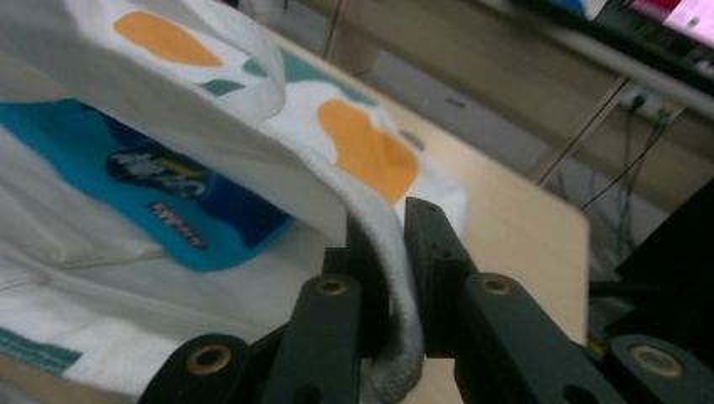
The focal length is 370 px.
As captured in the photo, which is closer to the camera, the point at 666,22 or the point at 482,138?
the point at 666,22

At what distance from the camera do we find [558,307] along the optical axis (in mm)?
337

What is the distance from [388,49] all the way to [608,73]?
2.953ft

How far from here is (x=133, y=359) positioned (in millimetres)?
171

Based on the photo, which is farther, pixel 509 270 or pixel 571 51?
pixel 571 51

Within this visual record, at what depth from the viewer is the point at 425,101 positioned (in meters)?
2.346

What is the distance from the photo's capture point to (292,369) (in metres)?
0.050

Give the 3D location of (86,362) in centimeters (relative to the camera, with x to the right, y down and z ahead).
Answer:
(-12.2, 7.3, 16.4)

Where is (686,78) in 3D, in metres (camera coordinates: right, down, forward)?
(0.881, -0.330, 0.972)

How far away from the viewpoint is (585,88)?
137.1 centimetres

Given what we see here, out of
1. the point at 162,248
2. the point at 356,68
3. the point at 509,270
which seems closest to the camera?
the point at 162,248

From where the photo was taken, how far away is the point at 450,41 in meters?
1.552

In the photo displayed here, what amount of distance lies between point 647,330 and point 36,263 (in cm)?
144.8

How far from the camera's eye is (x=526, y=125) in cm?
154.8

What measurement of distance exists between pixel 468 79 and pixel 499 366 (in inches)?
66.74

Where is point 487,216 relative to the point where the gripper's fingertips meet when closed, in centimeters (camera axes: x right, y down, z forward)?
(13.7, 1.0, 29.6)

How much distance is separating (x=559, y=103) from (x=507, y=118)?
20.6cm

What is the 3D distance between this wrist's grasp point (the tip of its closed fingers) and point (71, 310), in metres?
0.171

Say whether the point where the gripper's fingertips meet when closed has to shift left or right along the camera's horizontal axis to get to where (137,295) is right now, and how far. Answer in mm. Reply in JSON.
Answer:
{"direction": "left", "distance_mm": 127}

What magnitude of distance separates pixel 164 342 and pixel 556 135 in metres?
1.643

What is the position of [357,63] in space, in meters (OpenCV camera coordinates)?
(0.009, -0.821, 2.163)

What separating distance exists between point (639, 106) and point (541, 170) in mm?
439

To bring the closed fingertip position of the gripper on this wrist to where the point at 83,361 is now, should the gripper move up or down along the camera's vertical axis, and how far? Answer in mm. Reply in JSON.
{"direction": "down", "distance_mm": 65}

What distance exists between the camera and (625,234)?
5.918ft

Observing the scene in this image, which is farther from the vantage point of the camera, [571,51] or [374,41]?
[374,41]

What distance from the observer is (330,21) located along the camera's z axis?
1.764 metres

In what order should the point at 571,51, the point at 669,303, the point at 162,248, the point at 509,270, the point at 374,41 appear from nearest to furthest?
the point at 162,248, the point at 509,270, the point at 669,303, the point at 571,51, the point at 374,41
